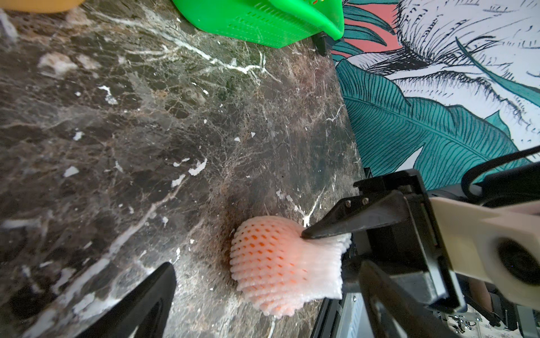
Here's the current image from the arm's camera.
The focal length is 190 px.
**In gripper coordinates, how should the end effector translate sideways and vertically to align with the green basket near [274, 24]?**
right: 1.0 cm, up: 12.1 cm

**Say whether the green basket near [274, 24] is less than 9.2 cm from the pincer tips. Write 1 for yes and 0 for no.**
0

